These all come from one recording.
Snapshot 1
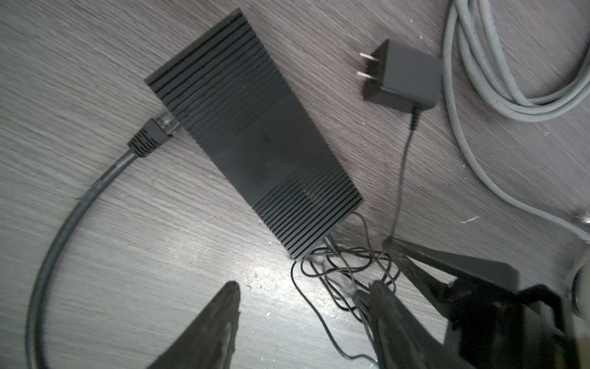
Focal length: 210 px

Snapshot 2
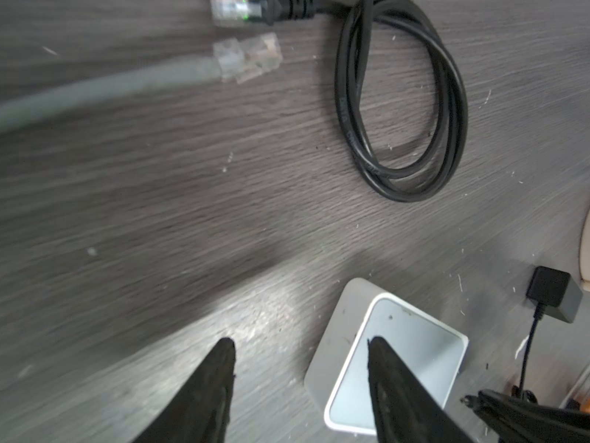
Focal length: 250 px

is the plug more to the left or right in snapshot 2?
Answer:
right
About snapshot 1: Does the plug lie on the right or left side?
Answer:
right
